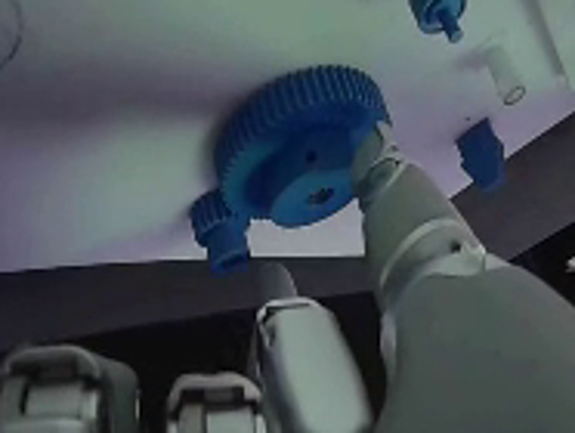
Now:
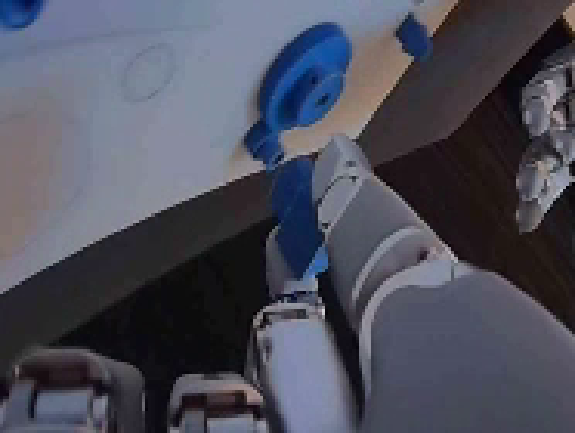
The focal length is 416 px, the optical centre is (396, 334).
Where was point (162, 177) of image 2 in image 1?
[41, 222]
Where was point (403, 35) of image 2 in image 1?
[467, 146]
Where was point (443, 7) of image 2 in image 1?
[530, 129]
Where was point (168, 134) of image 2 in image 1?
[41, 158]
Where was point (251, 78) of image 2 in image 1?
[206, 115]
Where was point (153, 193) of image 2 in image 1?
[28, 239]
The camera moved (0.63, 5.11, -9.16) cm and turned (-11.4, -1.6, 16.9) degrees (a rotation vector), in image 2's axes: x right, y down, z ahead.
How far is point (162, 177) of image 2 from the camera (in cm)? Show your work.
In image 1: (41, 222)
Lens distortion: too large to triangulate
Depth ≈ 19.3 cm
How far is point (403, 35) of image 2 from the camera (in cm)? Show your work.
In image 1: (467, 146)
Lens distortion: too large to triangulate
Depth ≈ 25.8 cm
